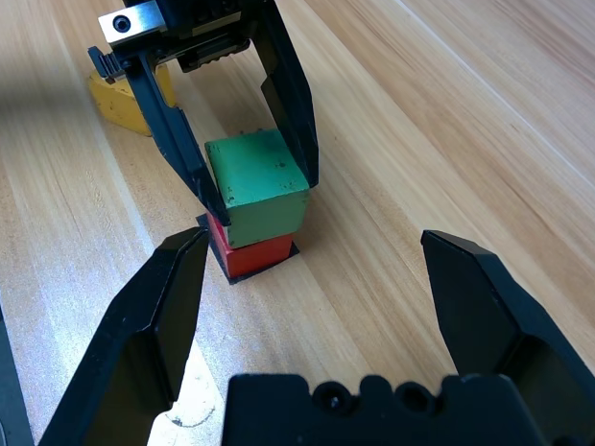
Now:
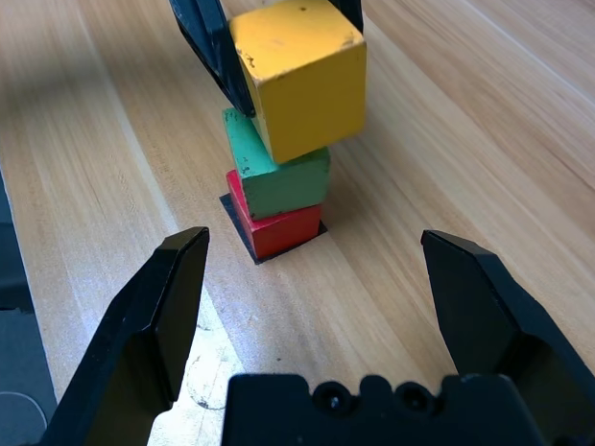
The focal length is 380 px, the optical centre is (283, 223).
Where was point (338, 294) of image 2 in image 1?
[308, 314]
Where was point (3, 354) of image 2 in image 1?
out of view
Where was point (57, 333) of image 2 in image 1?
[29, 352]
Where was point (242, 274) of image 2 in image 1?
[217, 294]
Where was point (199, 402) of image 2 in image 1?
[173, 420]
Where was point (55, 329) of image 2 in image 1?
[27, 348]
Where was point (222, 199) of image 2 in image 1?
[198, 219]
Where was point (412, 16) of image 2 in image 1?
[383, 45]
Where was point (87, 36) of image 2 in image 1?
[64, 48]
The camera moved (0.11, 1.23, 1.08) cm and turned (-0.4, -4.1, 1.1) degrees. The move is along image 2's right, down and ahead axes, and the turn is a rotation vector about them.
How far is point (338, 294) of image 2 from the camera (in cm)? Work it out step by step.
Same point in image 1: (308, 314)
Lens distortion: small
With the camera's turn undone = (308, 314) rotated by (0.4, 4.1, -1.1) degrees = (337, 311)
Disparity in y = 311 − 294 = 17 px
Pixels from centre = 311 − 223 = 88 px
Depth = (focal length × move down − pixels from centre × move ahead) ÷ disparity = (380 × 1.23 − 88 × 1.08) ÷ 17 = (467.4 − 95.04) ÷ 17 = 372.36 ÷ 17 = 21.9 cm
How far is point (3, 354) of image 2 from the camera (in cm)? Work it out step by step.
Same point in image 1: out of view, so can't triangulate
Depth by eye ≈ 94.2 cm
